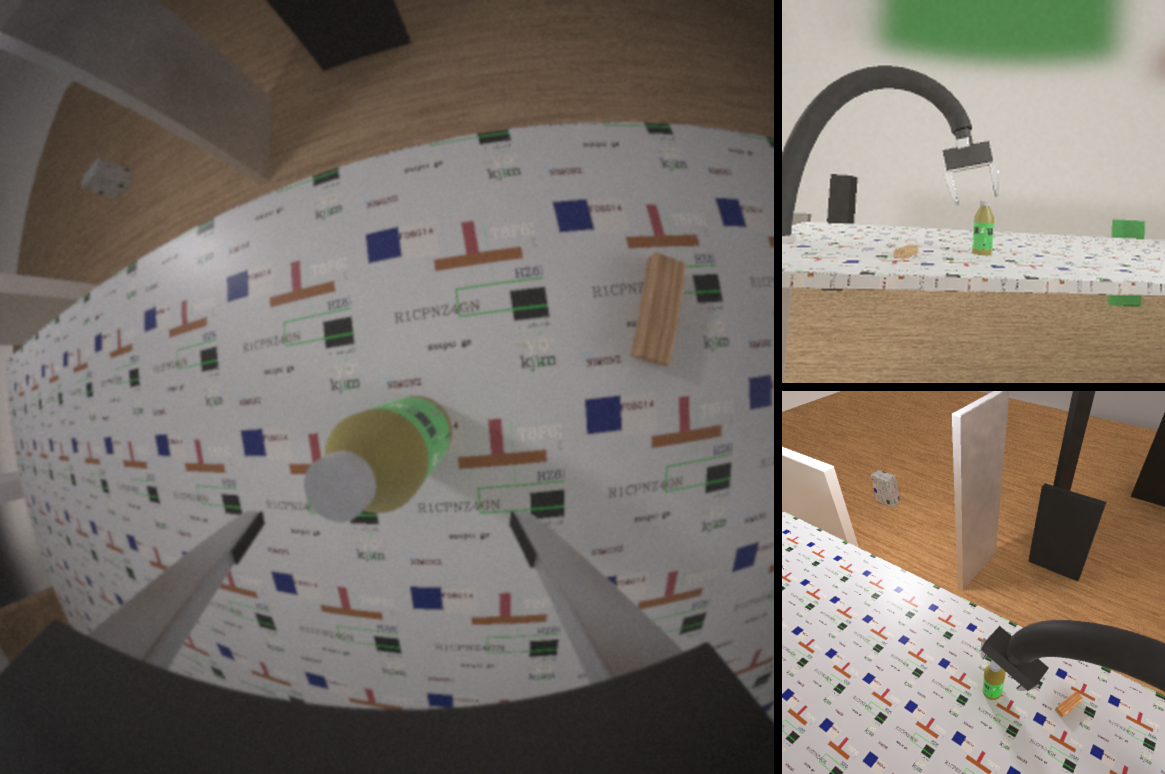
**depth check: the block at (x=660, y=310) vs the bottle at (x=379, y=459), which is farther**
block

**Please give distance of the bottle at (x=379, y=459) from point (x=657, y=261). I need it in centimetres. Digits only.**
24.0

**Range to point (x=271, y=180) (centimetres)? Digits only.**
122.4

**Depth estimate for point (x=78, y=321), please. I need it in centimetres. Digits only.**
47.9

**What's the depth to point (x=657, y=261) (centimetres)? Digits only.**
20.6

